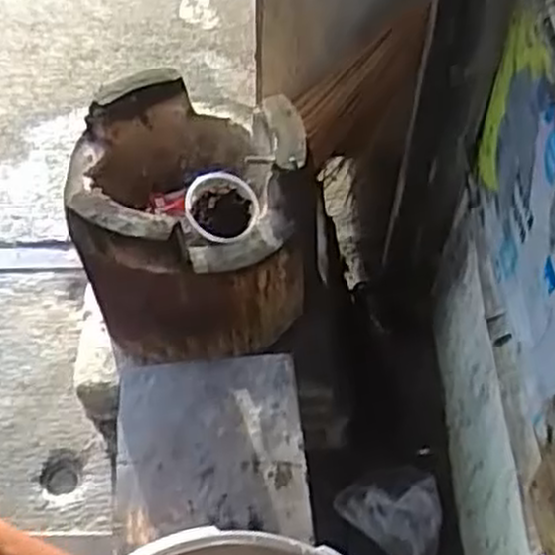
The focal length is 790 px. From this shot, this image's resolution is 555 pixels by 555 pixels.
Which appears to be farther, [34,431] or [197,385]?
[34,431]

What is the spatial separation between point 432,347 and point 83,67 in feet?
3.717

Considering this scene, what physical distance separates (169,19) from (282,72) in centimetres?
92.2

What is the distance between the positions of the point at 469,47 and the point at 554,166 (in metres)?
0.355

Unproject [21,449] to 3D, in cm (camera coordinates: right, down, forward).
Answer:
(-42.3, 28.4, 132.7)

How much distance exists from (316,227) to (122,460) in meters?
0.489

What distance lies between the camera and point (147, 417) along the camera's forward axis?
3.005 ft

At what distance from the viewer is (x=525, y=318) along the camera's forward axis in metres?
0.850

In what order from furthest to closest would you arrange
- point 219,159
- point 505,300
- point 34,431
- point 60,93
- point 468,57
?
point 60,93 → point 34,431 → point 219,159 → point 468,57 → point 505,300

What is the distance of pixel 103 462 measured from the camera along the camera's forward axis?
1.317m

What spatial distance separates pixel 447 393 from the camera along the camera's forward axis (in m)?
1.295

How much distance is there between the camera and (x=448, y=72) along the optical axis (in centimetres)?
107.0

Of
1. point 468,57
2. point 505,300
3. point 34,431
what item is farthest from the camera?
point 34,431

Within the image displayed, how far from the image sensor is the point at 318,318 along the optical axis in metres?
1.472

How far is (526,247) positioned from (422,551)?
568 mm

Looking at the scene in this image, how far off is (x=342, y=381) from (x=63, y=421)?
1.608 feet

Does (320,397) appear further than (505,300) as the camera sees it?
Yes

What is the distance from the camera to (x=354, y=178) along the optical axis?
1447 mm

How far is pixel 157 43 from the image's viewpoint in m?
1.990

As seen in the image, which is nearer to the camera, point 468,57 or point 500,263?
point 500,263

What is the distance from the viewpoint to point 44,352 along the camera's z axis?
1458 mm

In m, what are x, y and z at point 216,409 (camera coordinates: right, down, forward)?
(-0.069, 0.151, 0.912)

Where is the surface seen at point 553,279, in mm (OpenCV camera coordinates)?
(268, 2, 763)
